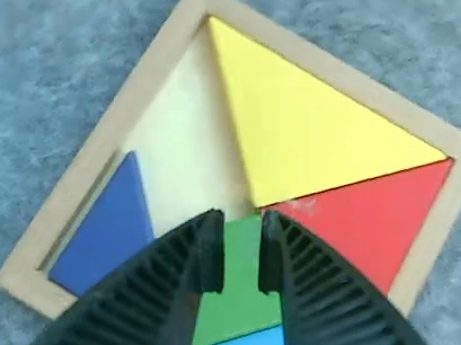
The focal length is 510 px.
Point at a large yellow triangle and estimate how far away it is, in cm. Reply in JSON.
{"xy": [300, 124], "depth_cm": 17.9}
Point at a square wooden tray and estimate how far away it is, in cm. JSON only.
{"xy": [452, 196], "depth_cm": 18.0}
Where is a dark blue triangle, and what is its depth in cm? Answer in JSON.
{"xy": [103, 238], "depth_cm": 17.0}
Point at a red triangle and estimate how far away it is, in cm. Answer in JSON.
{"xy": [379, 220], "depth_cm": 17.5}
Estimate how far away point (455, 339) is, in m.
0.178
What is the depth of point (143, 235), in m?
0.172
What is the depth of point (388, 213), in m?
0.176
